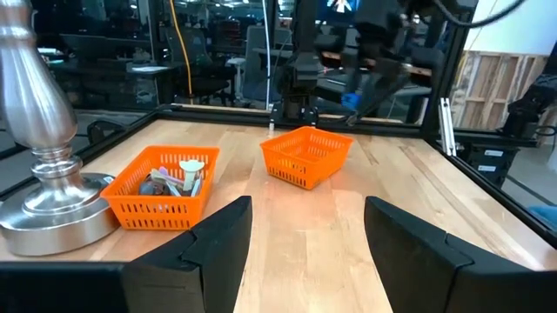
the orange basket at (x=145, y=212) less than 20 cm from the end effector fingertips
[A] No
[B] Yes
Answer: A
